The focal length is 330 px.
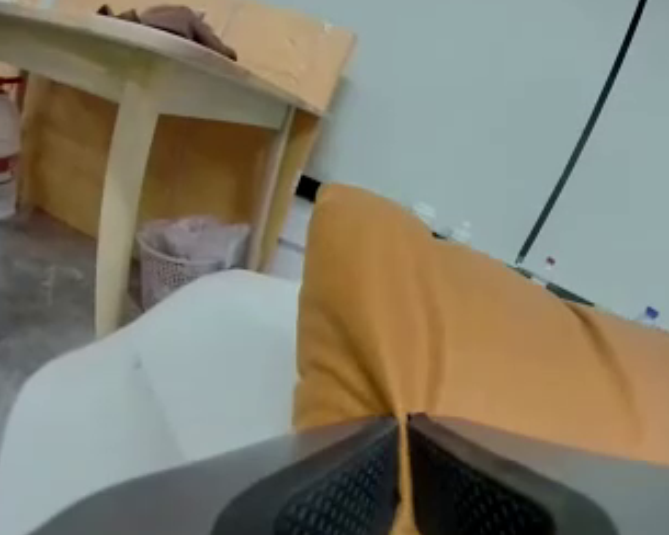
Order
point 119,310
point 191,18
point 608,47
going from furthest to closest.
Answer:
point 608,47
point 119,310
point 191,18

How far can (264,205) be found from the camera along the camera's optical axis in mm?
990

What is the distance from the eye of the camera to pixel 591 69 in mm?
905

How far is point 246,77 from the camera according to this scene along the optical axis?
0.357m

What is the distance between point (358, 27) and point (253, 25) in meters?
0.379

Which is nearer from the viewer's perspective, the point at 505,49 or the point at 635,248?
the point at 505,49

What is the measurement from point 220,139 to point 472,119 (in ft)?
2.879

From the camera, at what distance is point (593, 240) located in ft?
3.673

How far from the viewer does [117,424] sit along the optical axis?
31.4 cm

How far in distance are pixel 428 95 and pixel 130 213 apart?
1.049m

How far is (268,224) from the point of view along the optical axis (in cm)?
108.7

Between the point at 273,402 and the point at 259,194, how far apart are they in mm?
691

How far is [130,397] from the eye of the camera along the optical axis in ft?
1.114

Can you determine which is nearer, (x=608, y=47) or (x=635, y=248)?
(x=608, y=47)

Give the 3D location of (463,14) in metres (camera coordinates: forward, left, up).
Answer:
(0.947, -0.432, 0.924)

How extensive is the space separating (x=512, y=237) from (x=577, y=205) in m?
0.315

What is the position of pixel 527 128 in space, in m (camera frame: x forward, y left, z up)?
(1.038, -0.707, 0.528)

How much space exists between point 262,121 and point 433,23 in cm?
77.3

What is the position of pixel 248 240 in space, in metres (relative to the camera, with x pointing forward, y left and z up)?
(1.028, 0.265, 0.083)

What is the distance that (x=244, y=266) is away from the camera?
42.50 inches

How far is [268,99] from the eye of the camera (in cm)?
69.4

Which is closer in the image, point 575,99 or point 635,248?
point 575,99

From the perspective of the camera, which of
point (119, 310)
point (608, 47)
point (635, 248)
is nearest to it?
point (119, 310)
